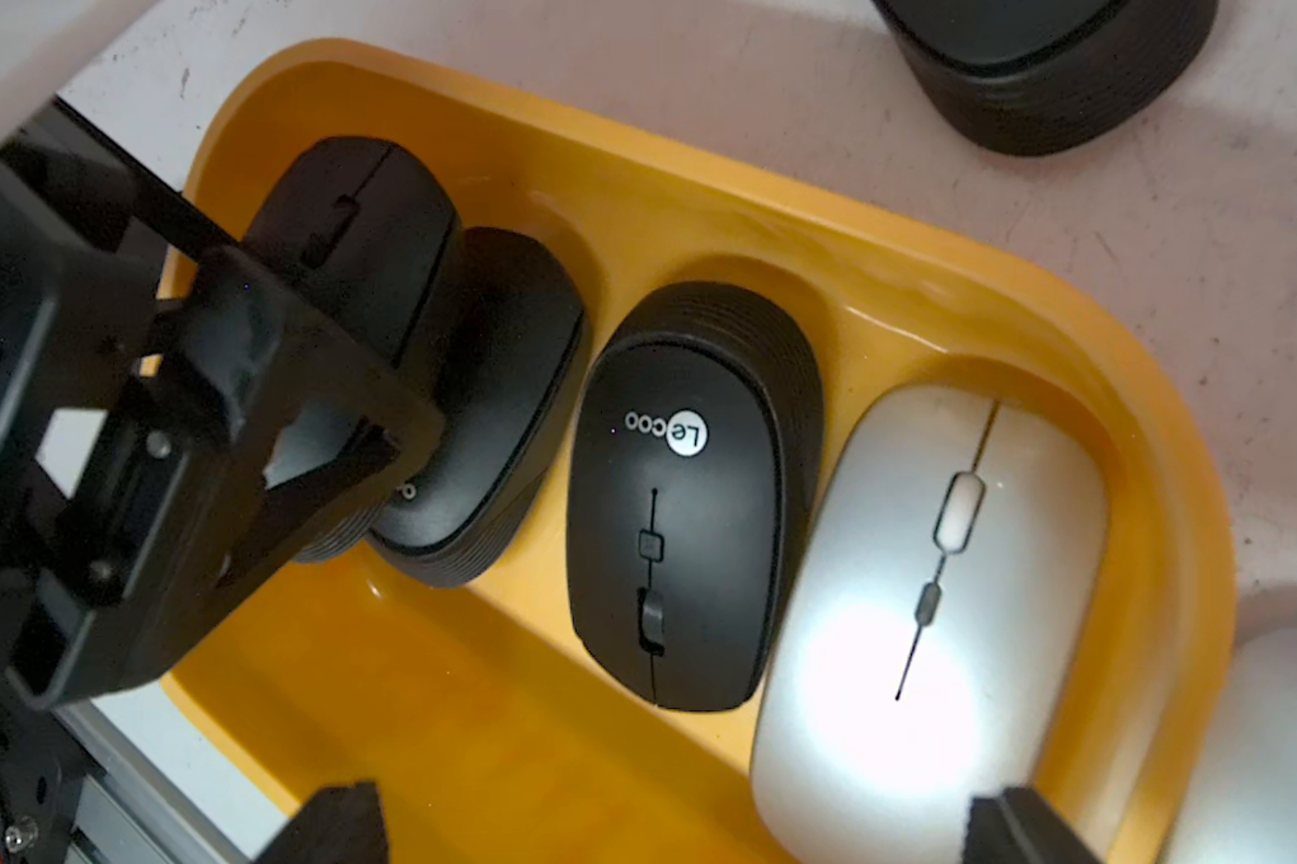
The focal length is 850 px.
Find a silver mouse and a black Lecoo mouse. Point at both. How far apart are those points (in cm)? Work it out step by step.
Silver mouse: at (938, 651), depth ≈ 17.7 cm
Black Lecoo mouse: at (673, 502), depth ≈ 20.0 cm
Offset in the image plane ≈ 6.1 cm
Depth offset = 20.0 - 17.7 = 2.3 cm
Distance = √(offset in the image plane² + depth offset²) = √(6.1² + 2.3²) = 6.5 cm
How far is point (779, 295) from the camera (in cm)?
21.9
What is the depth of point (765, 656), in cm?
20.2
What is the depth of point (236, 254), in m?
0.14
